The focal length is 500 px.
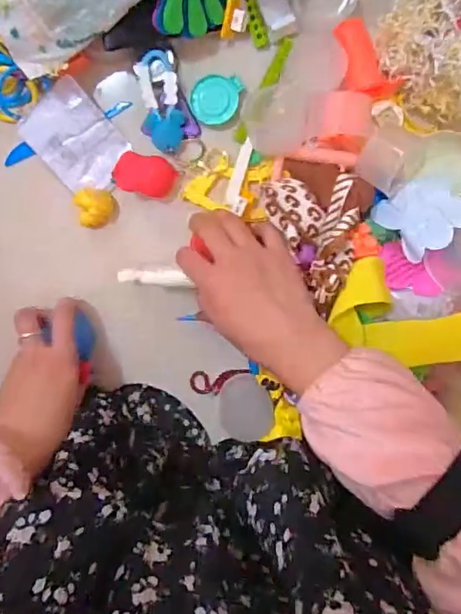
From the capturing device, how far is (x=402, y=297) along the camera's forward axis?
17.01 inches

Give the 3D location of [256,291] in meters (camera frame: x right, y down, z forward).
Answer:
(0.018, -0.013, 0.365)

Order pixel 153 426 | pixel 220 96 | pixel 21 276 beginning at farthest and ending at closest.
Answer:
pixel 21 276 → pixel 153 426 → pixel 220 96

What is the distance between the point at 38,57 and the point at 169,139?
123 mm

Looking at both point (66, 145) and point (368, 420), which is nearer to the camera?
point (368, 420)

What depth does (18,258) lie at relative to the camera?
560mm

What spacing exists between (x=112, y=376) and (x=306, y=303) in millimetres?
208

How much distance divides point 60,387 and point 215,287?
15.1 cm

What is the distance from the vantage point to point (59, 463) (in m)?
0.358

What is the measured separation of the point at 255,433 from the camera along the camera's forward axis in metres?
0.459

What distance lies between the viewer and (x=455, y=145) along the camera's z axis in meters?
0.406

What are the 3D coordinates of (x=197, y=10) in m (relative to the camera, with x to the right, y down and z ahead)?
(-0.027, -0.238, 0.373)

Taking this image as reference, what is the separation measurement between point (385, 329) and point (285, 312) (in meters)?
0.112

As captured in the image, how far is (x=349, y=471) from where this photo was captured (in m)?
0.320

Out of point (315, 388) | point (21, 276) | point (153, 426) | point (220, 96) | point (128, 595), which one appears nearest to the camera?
point (128, 595)

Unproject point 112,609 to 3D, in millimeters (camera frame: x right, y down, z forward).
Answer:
(-63, 158, 284)

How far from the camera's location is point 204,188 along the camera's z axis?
433 millimetres

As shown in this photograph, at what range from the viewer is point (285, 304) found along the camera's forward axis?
35.9cm

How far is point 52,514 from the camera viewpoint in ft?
0.940

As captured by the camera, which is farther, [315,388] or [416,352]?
[416,352]

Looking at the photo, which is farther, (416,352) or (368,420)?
(416,352)

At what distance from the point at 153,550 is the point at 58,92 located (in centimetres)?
35.8

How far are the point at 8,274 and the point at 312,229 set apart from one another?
37.1 centimetres
